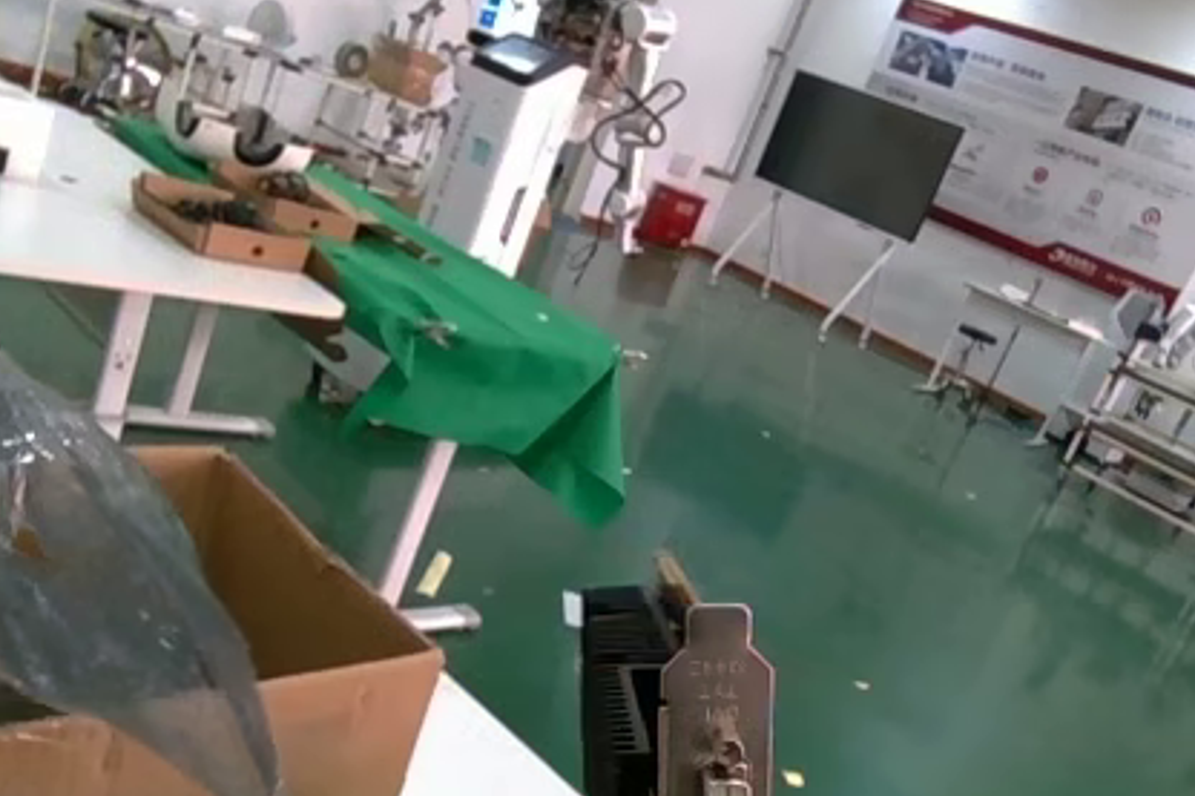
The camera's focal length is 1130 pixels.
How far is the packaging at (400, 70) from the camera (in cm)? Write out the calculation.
Real span ≈ 35.9 cm
Edge pixels: (371, 59), (435, 84)
Span in pixels = √((435 - 371)² + (84 - 59)²) = 69 px
Depth = focal length · real span / span in pixels = 1130 · 35.9 / 69 = 587.9 cm
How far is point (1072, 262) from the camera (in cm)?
658.4
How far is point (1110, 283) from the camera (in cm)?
647.8
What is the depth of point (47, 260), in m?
1.429
